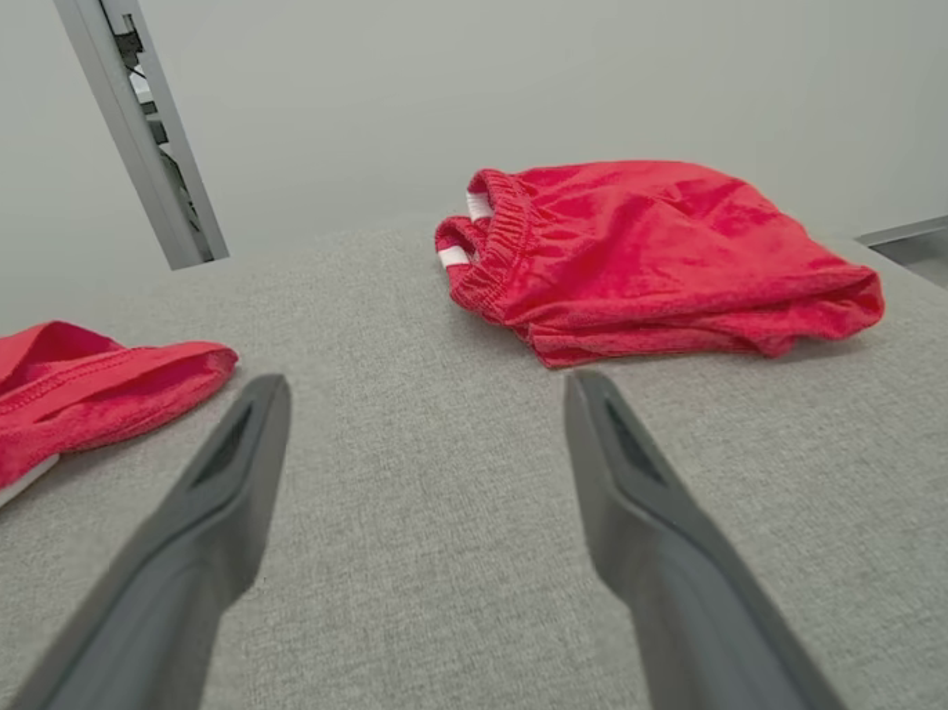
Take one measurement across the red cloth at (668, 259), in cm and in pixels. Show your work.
Actual size: about 16.4 cm
Opposite edges: (447, 271), (828, 252)
Size in the image = sqrt((828 - 447)^2 + (271 - 252)^2) = 381 px
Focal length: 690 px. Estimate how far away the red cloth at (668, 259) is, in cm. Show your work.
Depth = focal length * actual size / size in the image = 690 * 16.4 / 381 = 29.7 cm
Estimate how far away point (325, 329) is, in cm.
34.4
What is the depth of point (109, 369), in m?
0.284
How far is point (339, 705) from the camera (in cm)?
18.3
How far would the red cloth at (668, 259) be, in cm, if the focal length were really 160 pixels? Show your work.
Depth = focal length * actual size / size in the image = 160 * 16.4 / 381 = 6.9 cm
